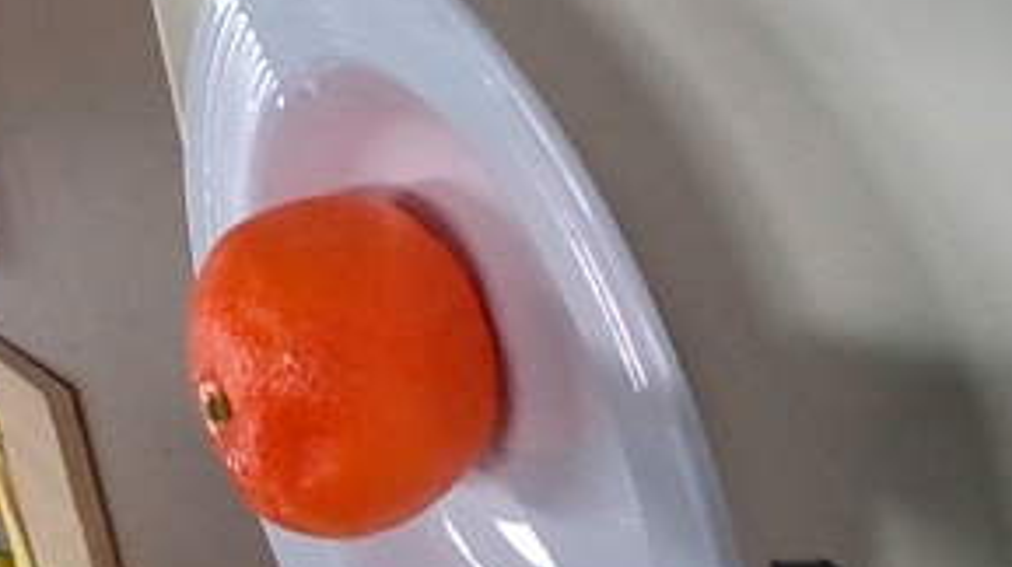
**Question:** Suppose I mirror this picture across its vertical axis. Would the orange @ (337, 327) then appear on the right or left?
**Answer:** right

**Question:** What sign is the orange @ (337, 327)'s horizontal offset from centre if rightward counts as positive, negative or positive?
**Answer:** negative

